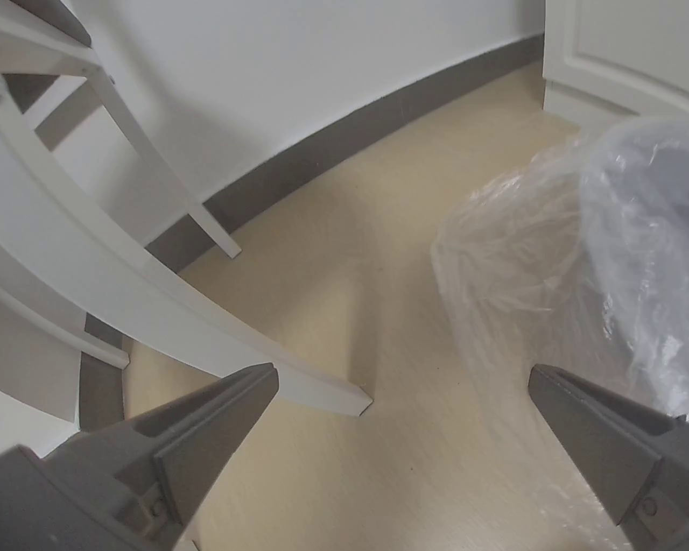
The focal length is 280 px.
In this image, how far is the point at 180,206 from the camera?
48.9cm

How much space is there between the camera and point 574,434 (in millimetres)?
59

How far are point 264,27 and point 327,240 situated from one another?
375 millimetres

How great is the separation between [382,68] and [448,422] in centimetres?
61.3

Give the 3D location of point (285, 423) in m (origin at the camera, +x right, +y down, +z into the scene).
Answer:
(-0.078, 0.185, 0.338)

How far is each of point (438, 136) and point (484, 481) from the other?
0.60 m

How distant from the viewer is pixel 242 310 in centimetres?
46.1

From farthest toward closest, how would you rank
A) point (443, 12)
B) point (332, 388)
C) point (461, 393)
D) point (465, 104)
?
point (465, 104) → point (443, 12) → point (461, 393) → point (332, 388)

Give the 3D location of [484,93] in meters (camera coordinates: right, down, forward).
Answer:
(0.350, -0.469, 0.564)

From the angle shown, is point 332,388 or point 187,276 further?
point 187,276

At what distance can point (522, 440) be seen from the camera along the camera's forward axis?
0.23m

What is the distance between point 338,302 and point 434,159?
33.1 centimetres

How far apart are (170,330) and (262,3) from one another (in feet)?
1.61

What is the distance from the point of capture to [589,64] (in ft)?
0.92

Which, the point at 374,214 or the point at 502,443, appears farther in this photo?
the point at 374,214

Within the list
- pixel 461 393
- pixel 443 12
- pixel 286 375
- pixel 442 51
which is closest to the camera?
pixel 286 375

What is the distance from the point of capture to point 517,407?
0.25 m

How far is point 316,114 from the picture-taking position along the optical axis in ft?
1.60

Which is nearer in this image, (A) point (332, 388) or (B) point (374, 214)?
(A) point (332, 388)

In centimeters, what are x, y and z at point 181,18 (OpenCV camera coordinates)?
(-26.8, -36.2, 28.7)

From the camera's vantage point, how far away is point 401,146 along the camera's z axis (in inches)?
21.51

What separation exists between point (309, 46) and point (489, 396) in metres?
0.59

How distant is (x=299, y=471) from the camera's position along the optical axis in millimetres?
301
